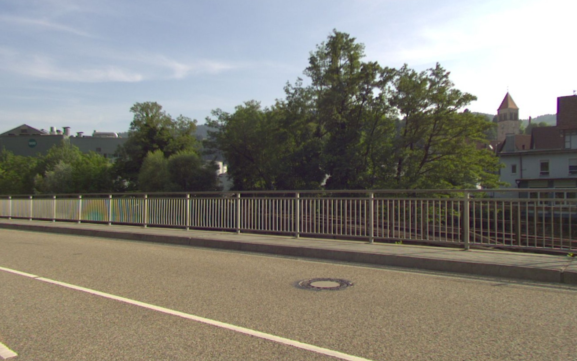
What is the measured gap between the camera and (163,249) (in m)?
11.5

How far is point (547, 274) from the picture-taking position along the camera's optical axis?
6665mm

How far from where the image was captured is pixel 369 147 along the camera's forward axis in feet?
142

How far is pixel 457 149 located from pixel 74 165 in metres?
57.5

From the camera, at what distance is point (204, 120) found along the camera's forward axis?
4446cm

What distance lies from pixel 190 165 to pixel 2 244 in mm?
37128

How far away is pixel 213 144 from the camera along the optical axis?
149 ft

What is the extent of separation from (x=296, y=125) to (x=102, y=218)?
2998cm

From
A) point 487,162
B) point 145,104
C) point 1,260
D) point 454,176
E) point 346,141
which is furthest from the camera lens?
point 145,104

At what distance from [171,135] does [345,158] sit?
3445 cm

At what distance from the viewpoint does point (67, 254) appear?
1064 centimetres

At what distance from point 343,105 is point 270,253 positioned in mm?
38060

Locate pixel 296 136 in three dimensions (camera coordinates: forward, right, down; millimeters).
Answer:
(45257, 860, -4367)

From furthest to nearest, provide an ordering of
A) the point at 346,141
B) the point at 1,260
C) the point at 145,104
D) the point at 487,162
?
the point at 145,104, the point at 346,141, the point at 487,162, the point at 1,260

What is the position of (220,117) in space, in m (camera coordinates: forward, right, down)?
(44.81, -6.92, -6.20)

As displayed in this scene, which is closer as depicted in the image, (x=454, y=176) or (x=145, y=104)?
(x=454, y=176)

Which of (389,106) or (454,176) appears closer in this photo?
(454,176)

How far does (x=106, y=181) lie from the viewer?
58.9 m

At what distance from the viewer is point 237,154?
47.1 meters

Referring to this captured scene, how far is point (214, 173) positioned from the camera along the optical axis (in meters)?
50.2

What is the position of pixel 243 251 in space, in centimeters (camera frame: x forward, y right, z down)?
(1045, -108, 163)

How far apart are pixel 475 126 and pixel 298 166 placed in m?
18.8

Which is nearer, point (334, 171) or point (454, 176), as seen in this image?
point (454, 176)
